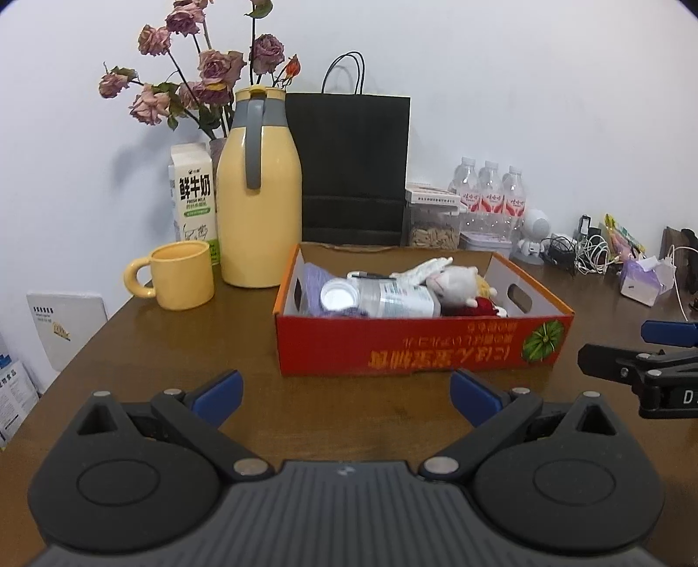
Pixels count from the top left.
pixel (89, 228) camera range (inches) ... 26.5
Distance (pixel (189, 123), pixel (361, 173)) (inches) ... 16.4
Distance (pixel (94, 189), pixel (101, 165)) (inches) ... 2.7
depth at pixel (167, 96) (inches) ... 16.2
